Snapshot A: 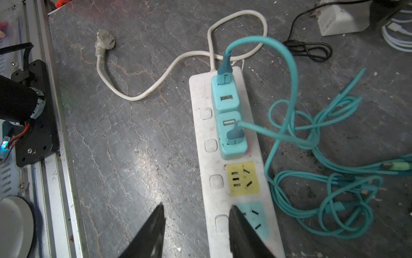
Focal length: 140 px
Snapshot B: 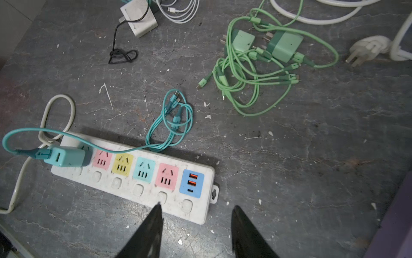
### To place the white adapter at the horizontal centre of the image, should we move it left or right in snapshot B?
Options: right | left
right

